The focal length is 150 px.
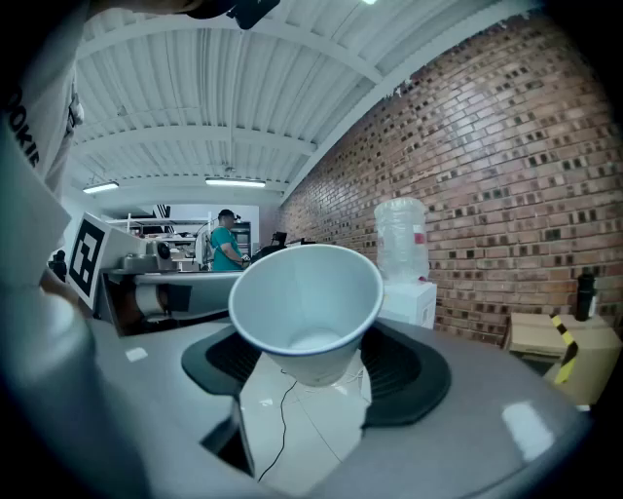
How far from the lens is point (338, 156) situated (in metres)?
1.622

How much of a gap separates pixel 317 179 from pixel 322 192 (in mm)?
280

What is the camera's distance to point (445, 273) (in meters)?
0.702

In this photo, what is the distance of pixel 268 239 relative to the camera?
13.177 ft

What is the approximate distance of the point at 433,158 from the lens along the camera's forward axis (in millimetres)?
707

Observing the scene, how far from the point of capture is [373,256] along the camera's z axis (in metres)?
1.233

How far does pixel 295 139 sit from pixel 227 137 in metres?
1.031

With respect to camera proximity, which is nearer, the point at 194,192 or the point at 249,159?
the point at 249,159

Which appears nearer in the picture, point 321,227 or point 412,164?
point 412,164

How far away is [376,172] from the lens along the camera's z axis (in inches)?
45.41

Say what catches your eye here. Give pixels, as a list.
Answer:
- cup [306,307]

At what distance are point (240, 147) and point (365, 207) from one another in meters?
2.348

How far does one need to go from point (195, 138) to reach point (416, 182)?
2.628 metres

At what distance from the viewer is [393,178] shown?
3.305ft

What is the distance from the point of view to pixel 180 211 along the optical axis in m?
3.275

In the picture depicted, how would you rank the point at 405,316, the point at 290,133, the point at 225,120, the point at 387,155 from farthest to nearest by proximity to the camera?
the point at 290,133 → the point at 225,120 → the point at 387,155 → the point at 405,316

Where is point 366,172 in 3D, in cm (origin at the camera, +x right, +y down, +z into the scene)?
(50.6, -69.0, 125.6)

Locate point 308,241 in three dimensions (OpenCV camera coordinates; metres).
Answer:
(-0.075, -0.089, 2.443)
